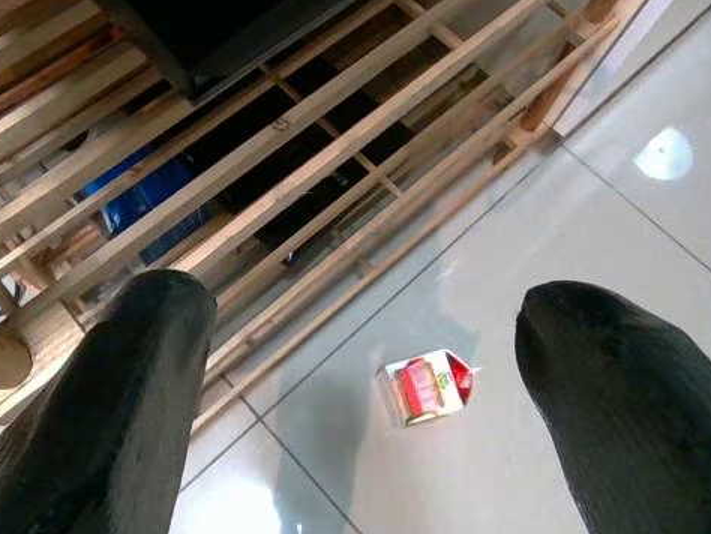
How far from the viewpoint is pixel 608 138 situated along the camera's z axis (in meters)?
0.89

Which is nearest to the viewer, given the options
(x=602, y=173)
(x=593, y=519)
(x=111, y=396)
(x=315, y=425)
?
(x=111, y=396)

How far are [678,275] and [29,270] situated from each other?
2.639ft

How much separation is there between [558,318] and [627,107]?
94.0 centimetres

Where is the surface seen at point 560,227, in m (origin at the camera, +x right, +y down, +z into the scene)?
(0.281, -0.054, 0.837)

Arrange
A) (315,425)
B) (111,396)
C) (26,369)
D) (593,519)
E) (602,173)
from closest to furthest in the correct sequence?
(111,396)
(593,519)
(26,369)
(315,425)
(602,173)

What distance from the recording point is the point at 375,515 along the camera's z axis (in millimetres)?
687

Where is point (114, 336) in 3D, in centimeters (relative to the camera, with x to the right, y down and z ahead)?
(-3.0, 0.9, 7.3)

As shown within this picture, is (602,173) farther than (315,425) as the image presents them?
Yes

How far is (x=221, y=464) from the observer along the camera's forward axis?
687 millimetres

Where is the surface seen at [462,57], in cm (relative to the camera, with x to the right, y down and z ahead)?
(6.1, -11.9, 34.3)

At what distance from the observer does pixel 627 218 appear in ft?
2.80

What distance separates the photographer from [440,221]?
2.652 ft

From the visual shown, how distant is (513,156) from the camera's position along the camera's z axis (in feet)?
2.60

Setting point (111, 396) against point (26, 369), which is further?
point (26, 369)

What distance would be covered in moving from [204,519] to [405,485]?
23.4cm

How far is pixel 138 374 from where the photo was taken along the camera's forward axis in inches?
2.63

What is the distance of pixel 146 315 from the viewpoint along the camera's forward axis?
0.259 feet

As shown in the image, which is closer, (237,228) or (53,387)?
(53,387)

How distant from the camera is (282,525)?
672mm

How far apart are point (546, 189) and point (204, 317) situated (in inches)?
32.25

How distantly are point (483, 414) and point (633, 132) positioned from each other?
485 millimetres
